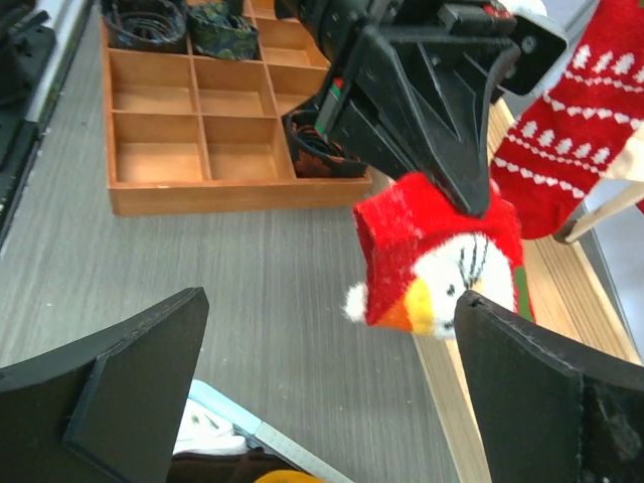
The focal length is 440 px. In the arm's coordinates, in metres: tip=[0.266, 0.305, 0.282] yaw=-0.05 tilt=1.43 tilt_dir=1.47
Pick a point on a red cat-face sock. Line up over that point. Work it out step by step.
Red cat-face sock: at (439, 252)
Where the gripper would land: (235, 403)
Gap right in the image ≈ 0.037 m
Gap up in the image ≈ 0.018 m
Image right, in the arm's axes = (cos(yaw), sin(yaw)) = (cos(-0.05), sin(-0.05)) = (0.999, -0.050)
Image up, in the arm's axes = (-sin(yaw), cos(yaw)) = (0.050, 0.999)
Move = gap right · image right + gap up · image up = 0.037 · (0.999, -0.050) + 0.018 · (0.050, 0.999) = (0.038, 0.016) m
Goal = tip + move = (0.266, 0.305) + (0.038, 0.016) = (0.304, 0.321) m
Length of the move = √(0.038² + 0.016²) = 0.041 m
Lined up already (within 0.02 m)? 0.041 ≥ 0.02, so no
